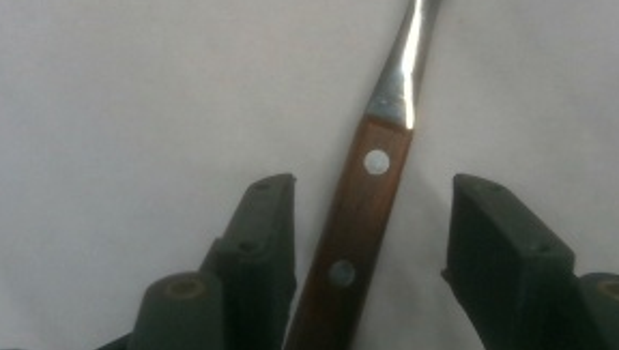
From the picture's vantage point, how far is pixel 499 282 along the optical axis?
0.075 m

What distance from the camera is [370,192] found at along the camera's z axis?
0.112m

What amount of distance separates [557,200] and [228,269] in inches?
3.40

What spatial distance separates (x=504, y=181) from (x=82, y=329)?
113mm

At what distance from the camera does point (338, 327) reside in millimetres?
110

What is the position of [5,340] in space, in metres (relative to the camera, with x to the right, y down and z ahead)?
(-0.078, 0.042, 0.121)

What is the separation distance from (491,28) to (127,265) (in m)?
0.110

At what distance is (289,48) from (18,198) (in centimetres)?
8.0

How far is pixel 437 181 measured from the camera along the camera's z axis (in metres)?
0.116

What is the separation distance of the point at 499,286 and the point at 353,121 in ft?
0.188

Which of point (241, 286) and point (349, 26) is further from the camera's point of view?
point (349, 26)

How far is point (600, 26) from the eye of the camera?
4.55 inches

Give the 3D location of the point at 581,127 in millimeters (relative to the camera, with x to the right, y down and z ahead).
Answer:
(69, -12, 114)

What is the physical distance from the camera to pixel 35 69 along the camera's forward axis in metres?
0.124

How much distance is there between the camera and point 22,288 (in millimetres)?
122

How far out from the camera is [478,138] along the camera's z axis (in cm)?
11.6

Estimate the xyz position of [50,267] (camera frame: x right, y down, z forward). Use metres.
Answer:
(-0.066, 0.024, 0.121)

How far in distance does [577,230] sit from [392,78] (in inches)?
2.36

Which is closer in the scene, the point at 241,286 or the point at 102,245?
the point at 241,286

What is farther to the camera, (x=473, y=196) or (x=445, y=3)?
(x=445, y=3)

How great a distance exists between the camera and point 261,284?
71 millimetres
